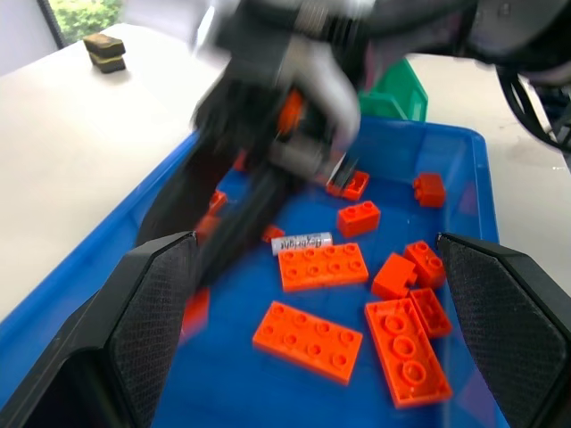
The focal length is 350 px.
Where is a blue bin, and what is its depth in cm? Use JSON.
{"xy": [225, 383], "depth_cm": 19.3}
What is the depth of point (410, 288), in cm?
23.2
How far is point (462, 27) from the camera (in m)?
0.18
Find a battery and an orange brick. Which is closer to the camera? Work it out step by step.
Battery: pixel (314, 240), depth ~ 25.3 cm
Orange brick: pixel (300, 338), depth ~ 20.2 cm
Comparison: 20.2 < 25.3
Closer: orange brick
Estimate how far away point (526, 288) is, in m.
0.07
